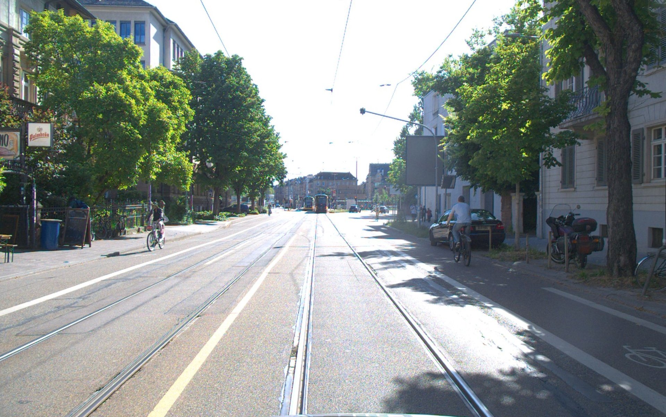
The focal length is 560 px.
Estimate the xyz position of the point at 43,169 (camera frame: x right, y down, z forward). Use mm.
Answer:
(-10476, -1215, 19879)

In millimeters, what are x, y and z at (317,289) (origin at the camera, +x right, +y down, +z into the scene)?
(-373, 1453, 10153)

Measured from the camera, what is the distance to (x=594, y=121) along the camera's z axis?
11442 millimetres

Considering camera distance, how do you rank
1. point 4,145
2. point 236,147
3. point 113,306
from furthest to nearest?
point 236,147
point 4,145
point 113,306

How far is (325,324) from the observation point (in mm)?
7317

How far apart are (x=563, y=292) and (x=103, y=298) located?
315 inches

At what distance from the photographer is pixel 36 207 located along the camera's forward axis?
19178mm

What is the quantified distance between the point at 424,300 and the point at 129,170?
63.2 ft

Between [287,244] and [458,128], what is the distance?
12.6 m

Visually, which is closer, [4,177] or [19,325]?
[19,325]

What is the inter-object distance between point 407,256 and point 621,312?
864 cm

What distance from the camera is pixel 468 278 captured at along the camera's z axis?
1176 cm

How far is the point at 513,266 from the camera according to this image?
1447cm

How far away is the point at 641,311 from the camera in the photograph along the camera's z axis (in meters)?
8.39

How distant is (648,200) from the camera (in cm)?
1753

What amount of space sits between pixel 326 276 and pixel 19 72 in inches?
948

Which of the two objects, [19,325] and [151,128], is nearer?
[19,325]

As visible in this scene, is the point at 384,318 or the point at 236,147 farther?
the point at 236,147

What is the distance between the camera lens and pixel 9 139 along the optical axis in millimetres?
19148

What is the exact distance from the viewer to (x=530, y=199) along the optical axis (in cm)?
3071

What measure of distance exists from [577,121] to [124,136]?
59.1ft

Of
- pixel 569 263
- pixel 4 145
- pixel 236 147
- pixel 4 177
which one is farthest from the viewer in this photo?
pixel 236 147

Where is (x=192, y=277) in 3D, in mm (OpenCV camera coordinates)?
(-3108, 1458, 11939)
